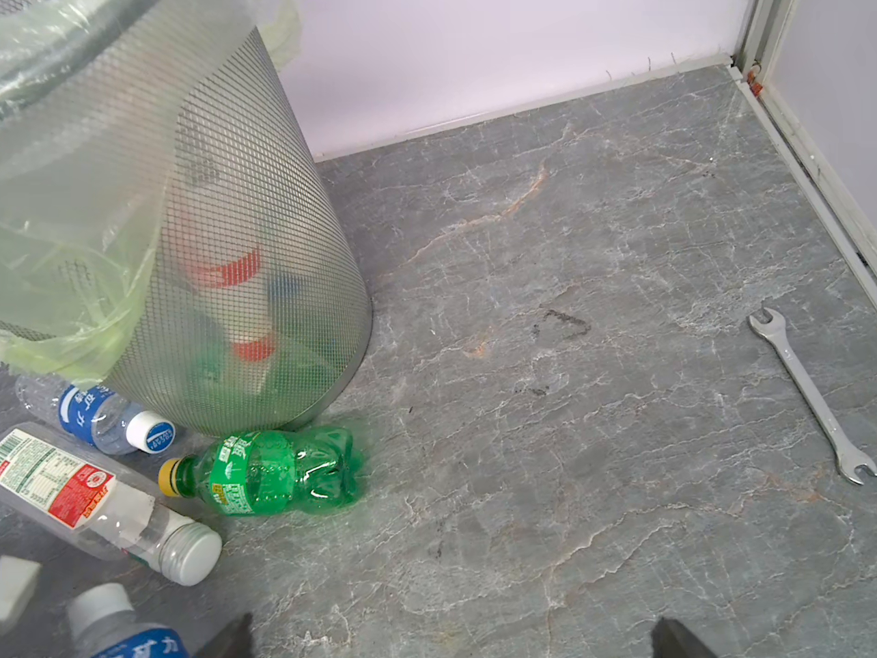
Rotate the picture 90 degrees anticlockwise: which edge, top or bottom, is the green bottle at (264, 471) now closer to? Format: JSON -> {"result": "bottom"}
If this image were displayed mirrored, would the wrench at (852, 457) show up on the left or right half? Format: JSON -> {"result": "left"}
If you cut the photo in half but wanted to keep the wrench at (852, 457), which half would you keep, right or left? Format: JSON -> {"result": "right"}
Starting at the middle of the photo, does the path to the green bottle at (264, 471) head away from or towards the right border? Format: JSON -> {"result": "away from"}
